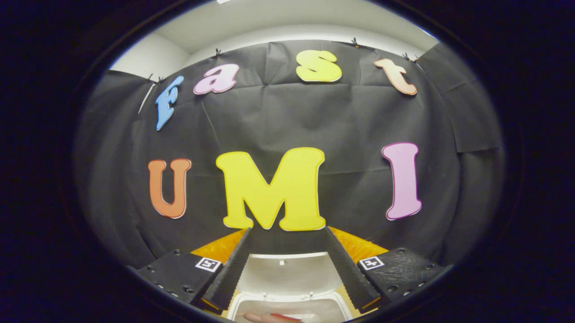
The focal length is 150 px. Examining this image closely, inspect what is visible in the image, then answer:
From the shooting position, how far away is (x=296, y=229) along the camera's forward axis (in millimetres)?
418

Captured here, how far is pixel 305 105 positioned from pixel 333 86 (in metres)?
0.156

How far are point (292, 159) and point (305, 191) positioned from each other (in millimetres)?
116

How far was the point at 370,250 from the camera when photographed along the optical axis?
0.081 m

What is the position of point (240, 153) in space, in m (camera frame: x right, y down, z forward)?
(-0.157, -0.046, 0.440)

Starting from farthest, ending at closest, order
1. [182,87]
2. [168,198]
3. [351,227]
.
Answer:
1. [182,87]
2. [168,198]
3. [351,227]

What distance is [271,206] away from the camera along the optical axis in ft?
1.396

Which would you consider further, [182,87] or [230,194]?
[182,87]

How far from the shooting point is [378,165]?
41.2cm

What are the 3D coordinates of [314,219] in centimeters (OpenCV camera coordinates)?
(7.9, 19.1, 42.0)

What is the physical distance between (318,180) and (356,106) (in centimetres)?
33.8

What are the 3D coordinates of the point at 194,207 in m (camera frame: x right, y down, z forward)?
(-0.357, 0.179, 0.435)

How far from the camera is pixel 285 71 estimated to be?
481mm

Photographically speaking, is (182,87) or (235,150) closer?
(235,150)

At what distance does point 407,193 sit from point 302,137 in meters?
0.442

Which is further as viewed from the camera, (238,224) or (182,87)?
(182,87)

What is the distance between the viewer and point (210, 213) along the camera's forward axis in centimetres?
43.0

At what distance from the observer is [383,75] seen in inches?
16.35

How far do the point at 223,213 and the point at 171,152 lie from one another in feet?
1.247

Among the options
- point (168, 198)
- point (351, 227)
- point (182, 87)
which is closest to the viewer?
point (351, 227)

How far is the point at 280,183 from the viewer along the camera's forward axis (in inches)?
17.04

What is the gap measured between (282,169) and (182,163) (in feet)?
1.316

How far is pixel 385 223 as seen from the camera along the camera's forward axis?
1.264 ft
